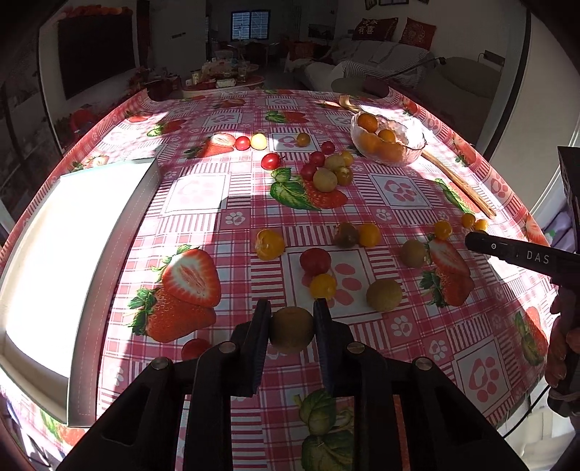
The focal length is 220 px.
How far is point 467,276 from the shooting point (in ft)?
0.60

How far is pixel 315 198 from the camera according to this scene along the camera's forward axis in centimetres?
23.4

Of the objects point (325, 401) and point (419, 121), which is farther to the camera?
point (419, 121)

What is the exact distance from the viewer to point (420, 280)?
7.02 inches

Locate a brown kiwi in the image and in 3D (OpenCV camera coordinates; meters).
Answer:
[290,329], at (-0.001, 0.038, 0.101)

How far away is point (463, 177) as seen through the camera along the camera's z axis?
31.6cm

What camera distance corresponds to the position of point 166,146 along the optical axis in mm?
302

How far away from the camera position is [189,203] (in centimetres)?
21.6

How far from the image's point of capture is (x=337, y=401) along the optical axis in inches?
4.60

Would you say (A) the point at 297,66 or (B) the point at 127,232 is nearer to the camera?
(B) the point at 127,232

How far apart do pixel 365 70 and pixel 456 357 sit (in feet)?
5.66

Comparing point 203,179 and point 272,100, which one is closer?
point 203,179

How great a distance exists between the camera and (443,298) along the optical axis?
16.7 cm

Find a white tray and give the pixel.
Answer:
(73, 232)

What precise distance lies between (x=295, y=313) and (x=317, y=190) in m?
0.17

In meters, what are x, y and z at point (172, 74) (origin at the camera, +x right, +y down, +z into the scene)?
(-2.075, -3.001, 2.587)

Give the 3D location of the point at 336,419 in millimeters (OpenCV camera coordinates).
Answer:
(28, 108, 109)

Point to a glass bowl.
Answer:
[413, 146]

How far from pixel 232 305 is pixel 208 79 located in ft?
6.52

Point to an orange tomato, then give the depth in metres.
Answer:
(269, 244), 0.169 metres

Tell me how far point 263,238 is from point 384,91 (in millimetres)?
1247

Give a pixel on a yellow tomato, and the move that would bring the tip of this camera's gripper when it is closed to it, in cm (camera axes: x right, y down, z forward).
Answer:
(322,286), offset (2.1, -0.8, 2.5)

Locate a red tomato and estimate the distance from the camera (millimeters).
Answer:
[314, 261], 164 millimeters
